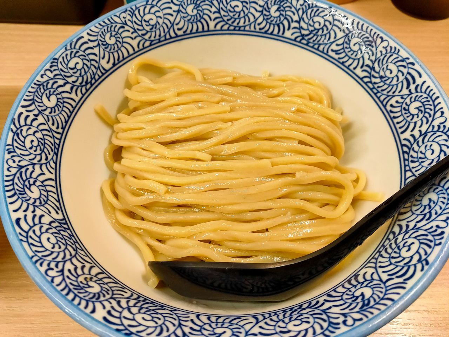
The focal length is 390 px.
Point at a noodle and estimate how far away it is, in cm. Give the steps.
Location: (227, 165)
Edges: (106, 154), (382, 197)
Span in the image = sqrt((382 - 106)^2 + (197 - 154)^2) = 279 px
True span: about 13.6 cm
Depth = focal length * true span / span in the image = 390 * 13.6 / 279 = 19.0 cm
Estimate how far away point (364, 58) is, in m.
0.20
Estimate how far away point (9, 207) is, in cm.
15.0
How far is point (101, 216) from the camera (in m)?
0.19
